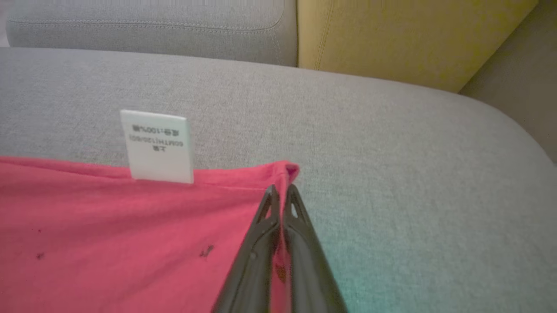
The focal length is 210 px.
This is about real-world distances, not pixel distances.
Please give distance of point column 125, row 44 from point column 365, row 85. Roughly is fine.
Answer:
40 cm
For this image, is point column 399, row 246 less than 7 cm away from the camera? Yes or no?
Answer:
No
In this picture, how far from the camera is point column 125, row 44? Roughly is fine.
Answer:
36 cm
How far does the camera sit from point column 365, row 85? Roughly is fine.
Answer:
25 cm
